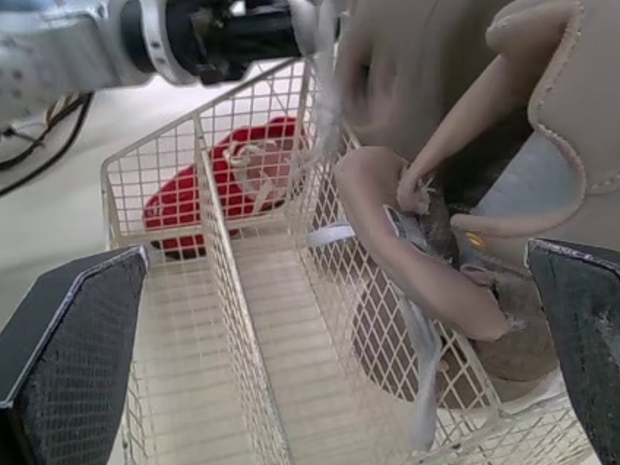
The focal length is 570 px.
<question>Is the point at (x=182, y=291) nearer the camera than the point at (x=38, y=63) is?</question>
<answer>No</answer>
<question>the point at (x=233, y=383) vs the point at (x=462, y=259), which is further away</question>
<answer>The point at (x=233, y=383)</answer>
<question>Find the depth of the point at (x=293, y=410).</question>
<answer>39.4 centimetres</answer>
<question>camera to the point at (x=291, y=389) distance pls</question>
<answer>40.4 centimetres</answer>
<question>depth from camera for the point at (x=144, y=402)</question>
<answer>38.1 centimetres</answer>
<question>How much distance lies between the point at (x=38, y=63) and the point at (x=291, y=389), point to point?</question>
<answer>26.7 centimetres</answer>
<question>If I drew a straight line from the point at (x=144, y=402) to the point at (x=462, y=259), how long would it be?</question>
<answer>26.2 centimetres</answer>
